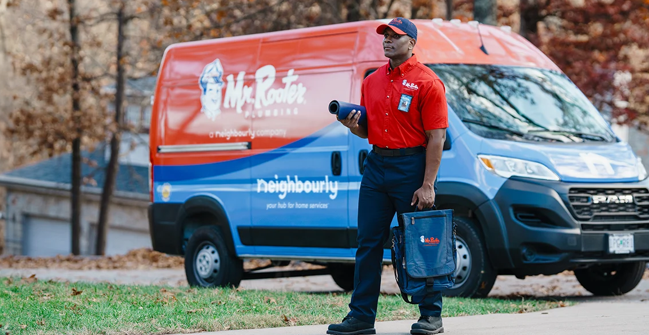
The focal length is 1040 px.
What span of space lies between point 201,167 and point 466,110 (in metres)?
3.17

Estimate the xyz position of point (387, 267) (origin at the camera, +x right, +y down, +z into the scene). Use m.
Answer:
(0.92, 1.44, 15.09)

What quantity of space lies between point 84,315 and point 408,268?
2176 millimetres

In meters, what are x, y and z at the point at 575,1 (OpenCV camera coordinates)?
(5.10, -3.37, 21.20)

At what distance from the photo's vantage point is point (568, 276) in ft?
44.1

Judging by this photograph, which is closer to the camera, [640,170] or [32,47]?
[640,170]

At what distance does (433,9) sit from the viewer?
861 inches

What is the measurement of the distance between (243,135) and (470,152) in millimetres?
2650

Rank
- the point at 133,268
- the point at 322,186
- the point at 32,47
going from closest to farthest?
the point at 322,186
the point at 133,268
the point at 32,47

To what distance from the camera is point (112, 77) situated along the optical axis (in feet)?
85.7

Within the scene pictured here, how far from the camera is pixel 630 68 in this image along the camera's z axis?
1943 centimetres

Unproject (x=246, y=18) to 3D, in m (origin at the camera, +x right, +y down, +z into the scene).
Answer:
(-1.42, -2.71, 18.87)

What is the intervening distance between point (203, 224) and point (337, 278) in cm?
163

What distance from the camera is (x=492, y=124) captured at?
940cm

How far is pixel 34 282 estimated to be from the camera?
10.4 meters

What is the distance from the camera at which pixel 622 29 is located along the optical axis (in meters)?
19.8

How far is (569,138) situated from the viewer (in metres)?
9.45

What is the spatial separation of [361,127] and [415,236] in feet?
2.52

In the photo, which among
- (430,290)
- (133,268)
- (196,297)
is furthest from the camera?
(133,268)

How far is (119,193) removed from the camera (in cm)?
3295

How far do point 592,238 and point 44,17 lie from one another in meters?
21.2

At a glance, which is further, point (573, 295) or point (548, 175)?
point (573, 295)

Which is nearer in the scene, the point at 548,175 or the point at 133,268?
the point at 548,175
